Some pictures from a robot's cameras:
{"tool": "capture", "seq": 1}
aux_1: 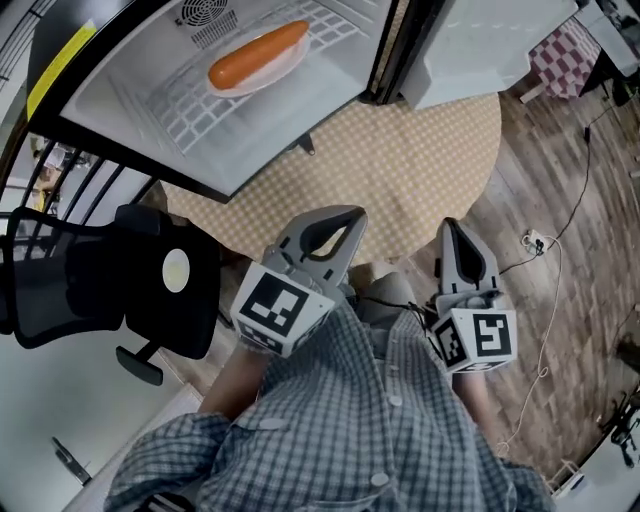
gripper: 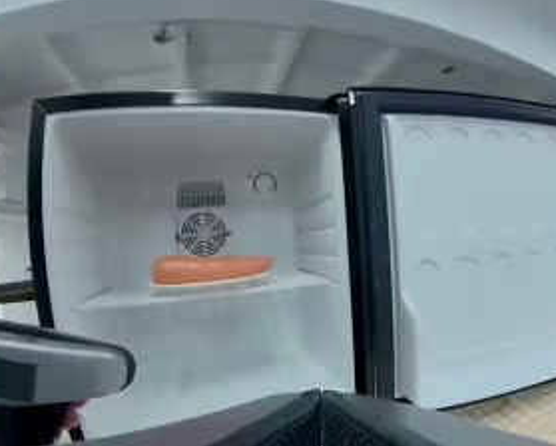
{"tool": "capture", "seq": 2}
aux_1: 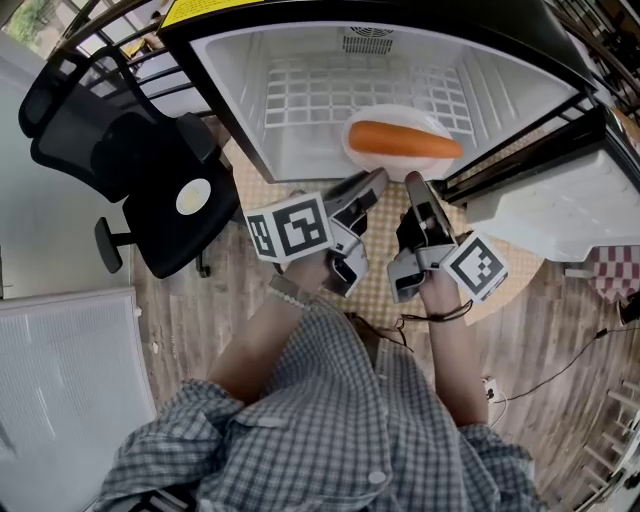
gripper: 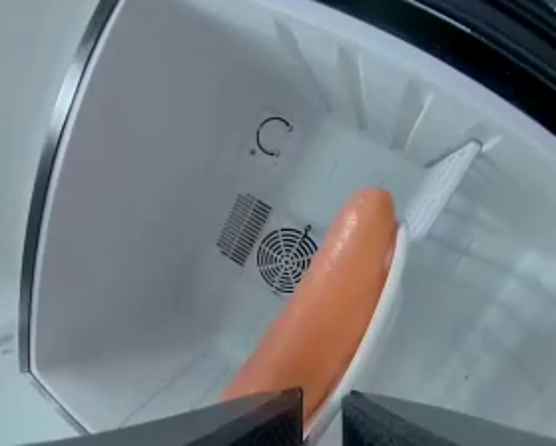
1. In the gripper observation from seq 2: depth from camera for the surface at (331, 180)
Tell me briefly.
It's roughly 34.5 cm from the lens.
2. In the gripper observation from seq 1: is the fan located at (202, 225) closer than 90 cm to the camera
yes
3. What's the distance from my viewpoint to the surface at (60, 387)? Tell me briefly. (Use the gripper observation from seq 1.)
11.8 cm.
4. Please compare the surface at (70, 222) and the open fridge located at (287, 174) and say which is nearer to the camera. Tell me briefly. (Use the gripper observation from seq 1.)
The closer one is the surface at (70, 222).
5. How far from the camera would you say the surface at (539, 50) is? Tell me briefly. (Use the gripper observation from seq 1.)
I'd say 169.1 cm.
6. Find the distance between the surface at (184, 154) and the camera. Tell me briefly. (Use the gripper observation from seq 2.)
It's about 31.3 cm away.
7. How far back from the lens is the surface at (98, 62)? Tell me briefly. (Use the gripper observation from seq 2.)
It's roughly 18.4 cm from the lens.
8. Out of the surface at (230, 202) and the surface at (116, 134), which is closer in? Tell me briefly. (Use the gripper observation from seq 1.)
The nearer one is the surface at (116, 134).
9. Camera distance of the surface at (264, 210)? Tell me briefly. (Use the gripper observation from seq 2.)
Roughly 37.7 cm.
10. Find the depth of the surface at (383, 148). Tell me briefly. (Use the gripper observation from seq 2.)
Close to 31.8 cm.
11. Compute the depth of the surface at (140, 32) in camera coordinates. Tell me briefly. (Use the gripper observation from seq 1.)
Somewhere near 239.1 cm.
